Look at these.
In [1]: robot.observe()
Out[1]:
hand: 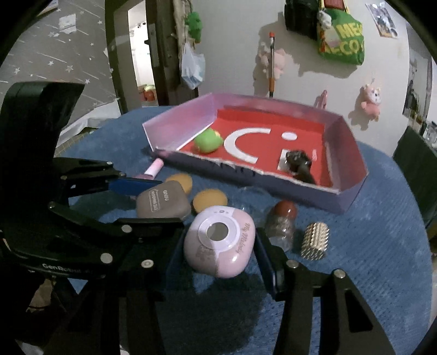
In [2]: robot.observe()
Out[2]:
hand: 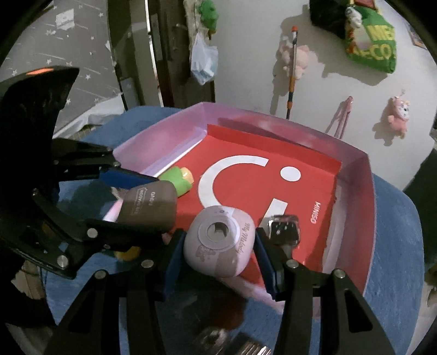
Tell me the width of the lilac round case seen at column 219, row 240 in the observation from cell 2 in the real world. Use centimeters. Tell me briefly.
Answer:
Approximately 4.5 centimeters.
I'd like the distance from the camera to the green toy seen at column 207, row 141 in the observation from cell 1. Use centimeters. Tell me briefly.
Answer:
About 25.6 centimeters.
